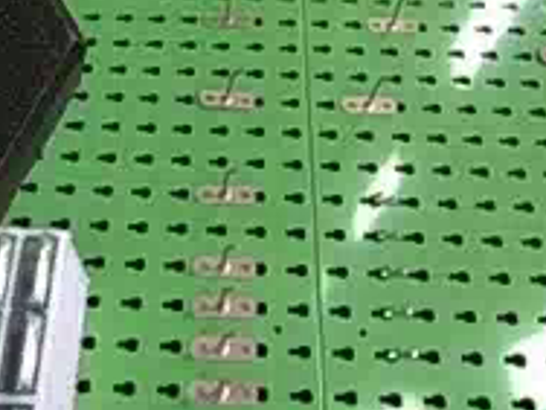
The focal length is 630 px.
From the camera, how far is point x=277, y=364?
The camera is separated from point x=277, y=364 by 0.728 m.
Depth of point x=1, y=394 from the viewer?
The depth of point x=1, y=394 is 0.532 m.
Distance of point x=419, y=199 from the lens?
The distance from the camera to point x=419, y=199 comes out to 0.848 m.
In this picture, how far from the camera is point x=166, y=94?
Point x=166, y=94 is at a depth of 0.877 m.
